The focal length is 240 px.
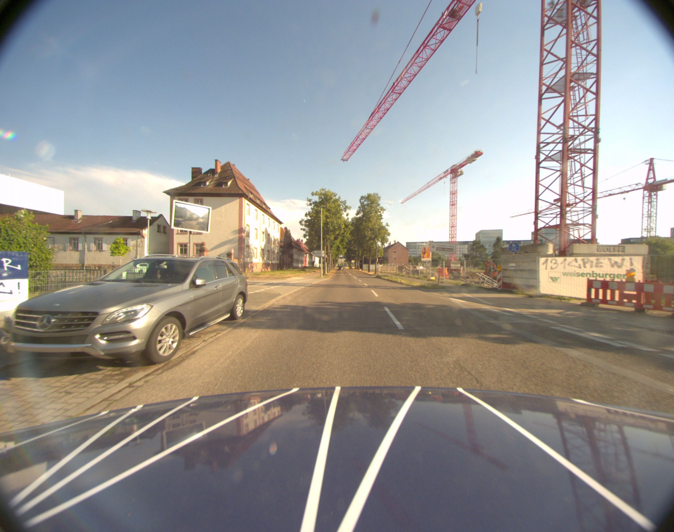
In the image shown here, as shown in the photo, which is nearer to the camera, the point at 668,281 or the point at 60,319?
the point at 60,319

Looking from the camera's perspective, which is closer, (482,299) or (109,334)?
(109,334)

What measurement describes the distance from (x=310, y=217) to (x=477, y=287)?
79.9ft

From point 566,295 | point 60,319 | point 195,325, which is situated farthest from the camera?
point 566,295

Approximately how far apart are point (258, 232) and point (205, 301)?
127ft

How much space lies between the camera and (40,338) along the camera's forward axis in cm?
286

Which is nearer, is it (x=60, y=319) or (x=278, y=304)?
(x=60, y=319)

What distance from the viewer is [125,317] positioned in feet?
10.8

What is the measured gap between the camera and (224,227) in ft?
114

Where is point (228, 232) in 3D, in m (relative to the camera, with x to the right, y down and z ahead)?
(-16.10, -5.29, 34.70)

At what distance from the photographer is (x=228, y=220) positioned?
34637mm

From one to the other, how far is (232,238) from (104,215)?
2272 centimetres

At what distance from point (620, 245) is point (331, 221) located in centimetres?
2587

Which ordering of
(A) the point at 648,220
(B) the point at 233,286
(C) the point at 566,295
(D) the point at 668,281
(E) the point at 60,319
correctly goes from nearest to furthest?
(E) the point at 60,319 → (B) the point at 233,286 → (C) the point at 566,295 → (D) the point at 668,281 → (A) the point at 648,220

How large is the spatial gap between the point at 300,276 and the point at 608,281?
27.7m

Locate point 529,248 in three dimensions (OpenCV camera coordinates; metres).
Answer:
(11.75, -1.22, 14.53)

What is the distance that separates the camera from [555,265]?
1081 centimetres

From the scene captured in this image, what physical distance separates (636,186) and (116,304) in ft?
409

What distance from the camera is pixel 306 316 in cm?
786

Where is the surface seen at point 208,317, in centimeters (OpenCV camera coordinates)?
(-277, 105, 506)

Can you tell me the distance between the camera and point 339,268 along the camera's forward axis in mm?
76952

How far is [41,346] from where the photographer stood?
118 inches

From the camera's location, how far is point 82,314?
3154mm
